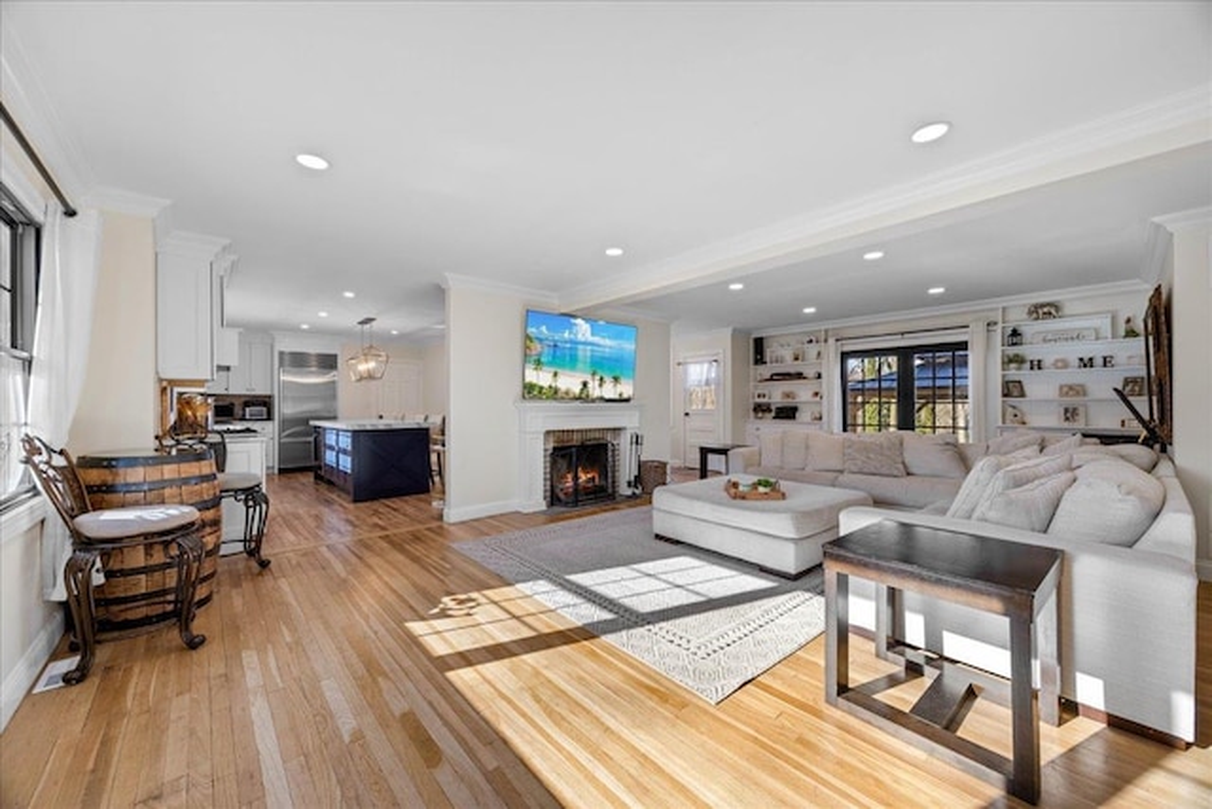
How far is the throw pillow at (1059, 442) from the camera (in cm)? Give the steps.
Opposite edges: (1041, 449), (1082, 438)
True size ≈ 31.7 cm
Size in the image = √((1082 − 1041)² + (449 − 438)²) = 42 px
Focal length ≈ 500 px
Depth = focal length × true size ÷ size in the image = 500 × 31.7 ÷ 42 = 377.4 cm
